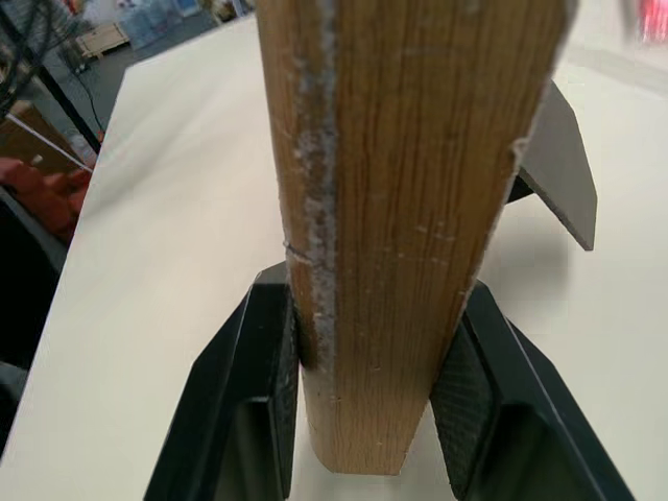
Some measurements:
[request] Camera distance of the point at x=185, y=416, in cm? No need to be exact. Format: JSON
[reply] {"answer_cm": 6}
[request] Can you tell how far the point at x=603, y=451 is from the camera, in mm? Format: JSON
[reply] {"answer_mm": 58}
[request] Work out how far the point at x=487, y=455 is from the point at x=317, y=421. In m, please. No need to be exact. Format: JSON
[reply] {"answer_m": 0.04}
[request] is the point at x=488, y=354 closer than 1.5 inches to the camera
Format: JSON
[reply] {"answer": false}
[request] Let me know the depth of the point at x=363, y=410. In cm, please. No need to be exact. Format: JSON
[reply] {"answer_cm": 8}
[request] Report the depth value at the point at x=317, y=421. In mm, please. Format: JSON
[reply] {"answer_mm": 95}
